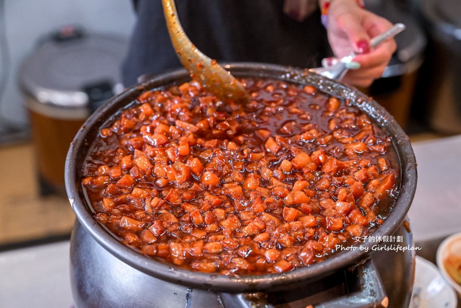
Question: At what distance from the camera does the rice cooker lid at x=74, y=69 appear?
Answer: 2.40 m

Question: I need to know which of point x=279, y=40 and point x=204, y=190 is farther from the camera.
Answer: Point x=279, y=40

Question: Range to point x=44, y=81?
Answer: 2.32 m

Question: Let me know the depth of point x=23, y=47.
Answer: 2.82 m

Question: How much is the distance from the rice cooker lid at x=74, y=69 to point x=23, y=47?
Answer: 0.54 m

